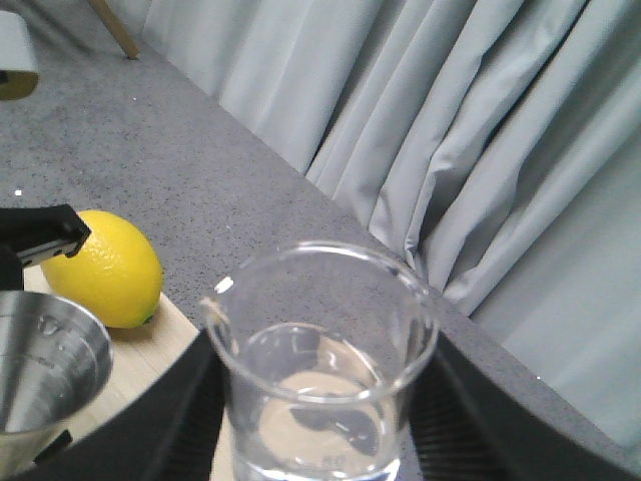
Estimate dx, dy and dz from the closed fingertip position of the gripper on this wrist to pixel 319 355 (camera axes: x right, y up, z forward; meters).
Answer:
(-0.002, -0.002, 0.016)

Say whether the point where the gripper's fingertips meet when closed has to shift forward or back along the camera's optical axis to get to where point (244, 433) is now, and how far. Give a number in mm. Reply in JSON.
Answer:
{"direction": "back", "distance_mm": 30}

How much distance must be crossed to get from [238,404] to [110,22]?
27.97 inches

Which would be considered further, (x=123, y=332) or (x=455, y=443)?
(x=123, y=332)

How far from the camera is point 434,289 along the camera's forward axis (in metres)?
0.61

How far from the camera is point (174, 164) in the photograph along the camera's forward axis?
0.56 meters

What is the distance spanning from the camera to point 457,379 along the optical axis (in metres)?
0.09

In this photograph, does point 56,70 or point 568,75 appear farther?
point 56,70

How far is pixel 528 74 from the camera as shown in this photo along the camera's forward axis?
0.49 meters

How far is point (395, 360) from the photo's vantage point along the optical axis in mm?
99

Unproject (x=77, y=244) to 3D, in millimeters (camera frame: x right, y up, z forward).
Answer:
(-112, -6, 225)

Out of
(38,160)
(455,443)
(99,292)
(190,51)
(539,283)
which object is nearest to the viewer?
(455,443)

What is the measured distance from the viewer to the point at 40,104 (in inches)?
20.98

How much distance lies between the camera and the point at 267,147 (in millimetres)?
707

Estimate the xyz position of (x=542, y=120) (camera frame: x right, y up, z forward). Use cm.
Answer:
(21.5, 10.7, 48.7)

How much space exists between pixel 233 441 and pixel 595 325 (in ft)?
1.82

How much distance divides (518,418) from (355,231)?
55.8cm

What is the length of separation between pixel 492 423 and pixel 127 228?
0.963 feet

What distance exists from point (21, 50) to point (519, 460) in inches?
6.77

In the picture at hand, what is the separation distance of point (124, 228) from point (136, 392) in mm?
103

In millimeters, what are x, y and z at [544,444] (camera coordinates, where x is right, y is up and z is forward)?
(31, -30, 69)

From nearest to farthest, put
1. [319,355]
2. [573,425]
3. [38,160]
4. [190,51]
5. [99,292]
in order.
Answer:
[319,355] → [99,292] → [38,160] → [573,425] → [190,51]

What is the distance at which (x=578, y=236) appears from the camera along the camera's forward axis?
54.1cm

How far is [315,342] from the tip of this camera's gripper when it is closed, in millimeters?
14

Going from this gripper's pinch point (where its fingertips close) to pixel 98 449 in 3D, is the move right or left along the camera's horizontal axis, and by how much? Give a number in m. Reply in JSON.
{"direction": "left", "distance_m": 0.032}

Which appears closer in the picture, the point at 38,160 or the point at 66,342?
the point at 66,342

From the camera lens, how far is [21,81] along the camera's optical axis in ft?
0.52
